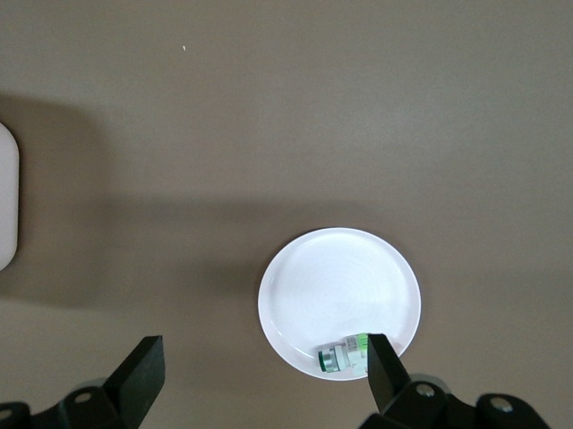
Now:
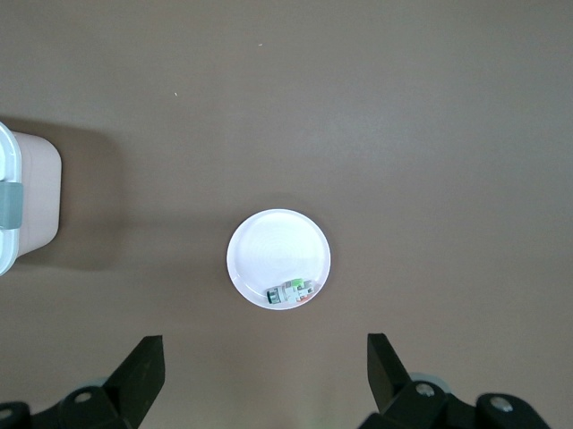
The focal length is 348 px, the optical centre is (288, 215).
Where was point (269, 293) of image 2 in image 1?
[322, 355]
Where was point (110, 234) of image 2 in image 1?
[90, 258]
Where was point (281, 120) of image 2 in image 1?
[347, 86]
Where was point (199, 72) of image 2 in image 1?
[220, 13]
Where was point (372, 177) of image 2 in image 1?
[490, 178]
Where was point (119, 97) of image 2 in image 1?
[101, 55]
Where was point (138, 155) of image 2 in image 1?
[128, 143]
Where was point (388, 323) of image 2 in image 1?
hidden
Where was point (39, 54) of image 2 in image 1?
out of view
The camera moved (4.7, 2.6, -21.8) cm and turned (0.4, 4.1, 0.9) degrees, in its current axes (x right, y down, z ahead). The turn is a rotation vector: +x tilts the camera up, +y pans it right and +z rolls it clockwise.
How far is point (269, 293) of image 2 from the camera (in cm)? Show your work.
Same point in image 1: (322, 355)
Lens distortion: small
With the camera's turn undone = (322, 355) rotated by (-0.4, -4.1, -0.9) degrees = (299, 357)
Disparity in y = 357 - 293 = 64 px
Pixels from centre = 357 - 215 = 142 px
Depth = (focal length · move down - pixels from centre · move ahead) / disparity = (348 · 2.6 - 142 · (-21.8)) / 64 = (904.8 - (-3095.6)) / 64 = 4000.4 / 64 = 62.5 cm
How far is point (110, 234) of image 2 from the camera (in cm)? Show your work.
Same point in image 1: (90, 258)
Lens distortion: small
With the camera's turn undone = (90, 258) rotated by (-0.4, -4.1, -0.9) degrees = (56, 266)
Disparity in x = 56 - 110 = -54 px
Pixels from centre = 56 - 288 = -232 px
Depth = (focal length · move right - pixels from centre · move ahead) / disparity = (348 · 4.7 - (-232) · (-21.8)) / (-54) = (1635.6 - 5057.6) / (-54) = -3422 / (-54) = 63.4 cm
